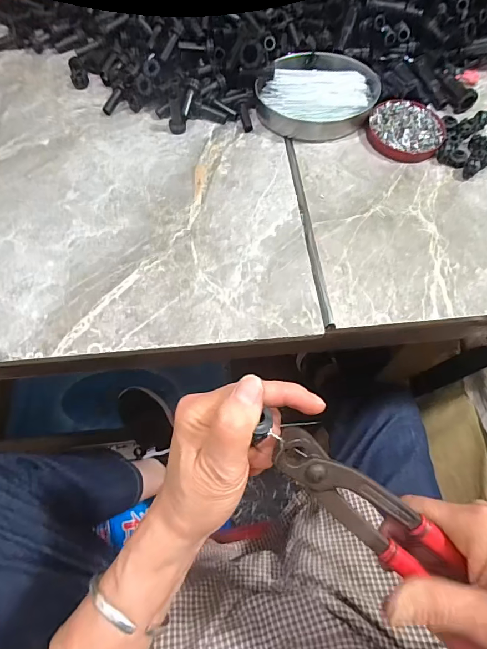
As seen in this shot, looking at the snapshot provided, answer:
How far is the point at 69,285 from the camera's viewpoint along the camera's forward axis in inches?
13.13

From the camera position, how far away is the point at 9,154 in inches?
15.34

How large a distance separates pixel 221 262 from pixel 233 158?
0.128m

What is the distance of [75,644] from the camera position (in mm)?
231

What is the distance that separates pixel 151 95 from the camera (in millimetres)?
413

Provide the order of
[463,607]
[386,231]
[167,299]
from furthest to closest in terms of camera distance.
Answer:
1. [386,231]
2. [167,299]
3. [463,607]

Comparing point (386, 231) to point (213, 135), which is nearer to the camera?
point (386, 231)

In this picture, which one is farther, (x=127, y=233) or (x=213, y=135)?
(x=213, y=135)

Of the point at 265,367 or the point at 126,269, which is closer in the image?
the point at 126,269

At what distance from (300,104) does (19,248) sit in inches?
12.85

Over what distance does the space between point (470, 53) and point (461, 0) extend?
0.178 ft

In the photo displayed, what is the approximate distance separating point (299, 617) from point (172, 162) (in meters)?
0.482

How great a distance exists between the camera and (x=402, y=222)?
14.85 inches

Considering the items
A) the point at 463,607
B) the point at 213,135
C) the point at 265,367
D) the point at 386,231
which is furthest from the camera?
the point at 265,367

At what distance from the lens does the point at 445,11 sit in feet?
1.443

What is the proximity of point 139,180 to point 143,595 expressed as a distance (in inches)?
13.65

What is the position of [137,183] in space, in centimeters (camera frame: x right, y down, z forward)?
(-10.6, -14.1, 38.3)

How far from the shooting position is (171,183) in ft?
1.267

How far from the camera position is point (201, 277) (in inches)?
13.53

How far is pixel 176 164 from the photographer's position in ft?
1.301

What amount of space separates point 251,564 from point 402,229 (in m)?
0.449

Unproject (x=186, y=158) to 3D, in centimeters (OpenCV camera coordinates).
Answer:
(-6.0, -17.3, 40.0)

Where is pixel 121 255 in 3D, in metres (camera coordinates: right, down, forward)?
(-0.111, -0.062, 0.348)
